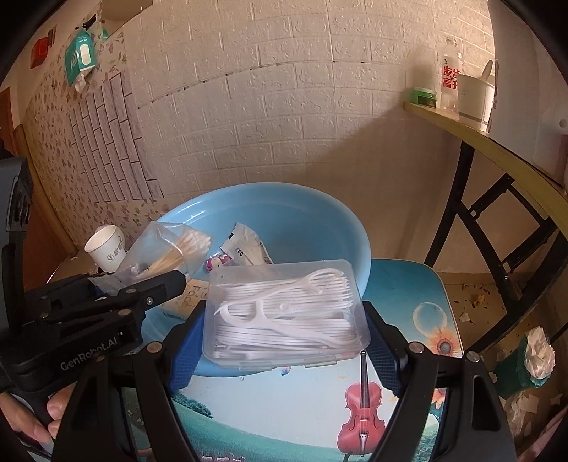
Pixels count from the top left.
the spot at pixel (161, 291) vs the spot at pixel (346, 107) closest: The spot at pixel (161, 291).
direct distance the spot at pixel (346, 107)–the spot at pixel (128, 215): 113.1 centimeters.
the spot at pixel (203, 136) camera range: 62.1 centimeters.
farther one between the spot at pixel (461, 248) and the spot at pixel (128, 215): The spot at pixel (128, 215).
